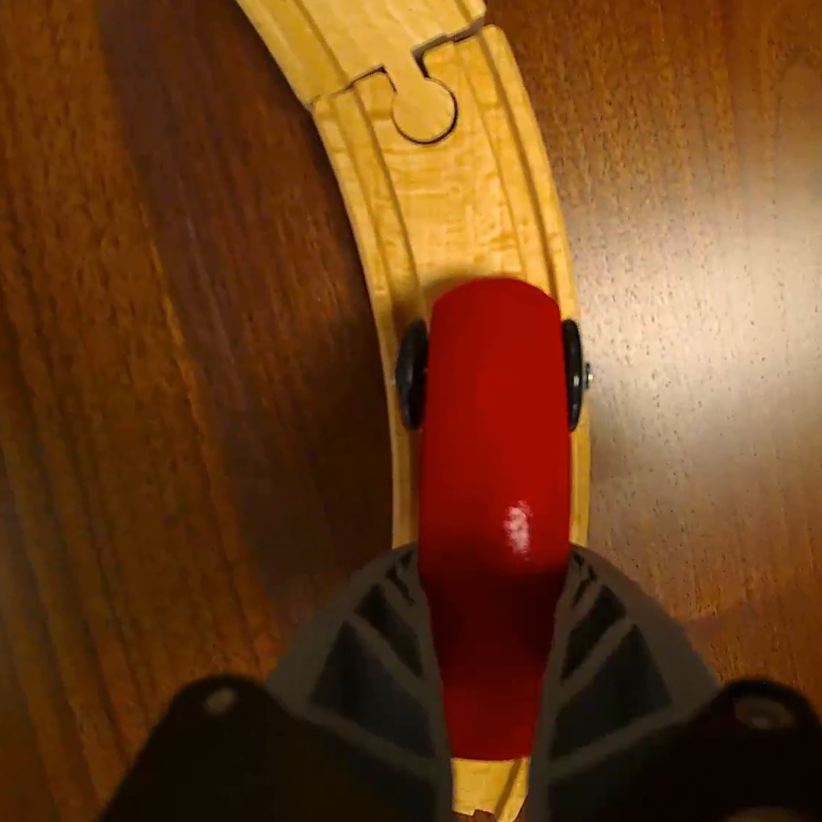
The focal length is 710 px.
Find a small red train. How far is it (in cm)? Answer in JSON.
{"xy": [491, 417], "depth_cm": 10.9}
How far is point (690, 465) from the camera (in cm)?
15.9
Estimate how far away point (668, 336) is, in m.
0.15
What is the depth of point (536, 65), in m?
0.15
